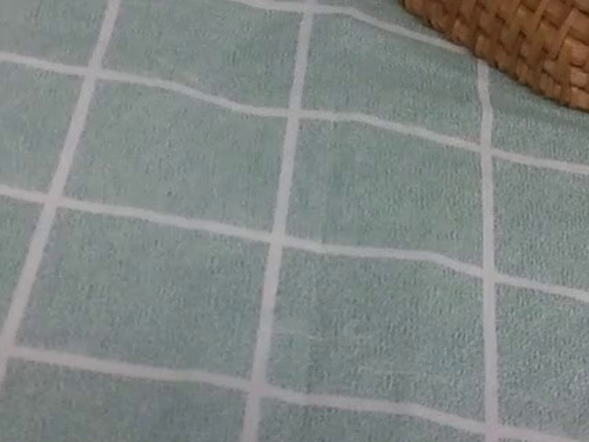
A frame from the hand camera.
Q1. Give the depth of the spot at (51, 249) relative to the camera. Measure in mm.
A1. About 255 millimeters

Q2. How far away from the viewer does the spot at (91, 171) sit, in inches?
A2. About 10.7 inches

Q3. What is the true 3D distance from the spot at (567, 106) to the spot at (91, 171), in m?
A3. About 0.123 meters

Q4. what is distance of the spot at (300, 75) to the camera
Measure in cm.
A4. About 30.4 centimeters

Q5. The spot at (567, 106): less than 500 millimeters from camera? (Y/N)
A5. Y

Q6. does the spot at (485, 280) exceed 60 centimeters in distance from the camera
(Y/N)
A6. N

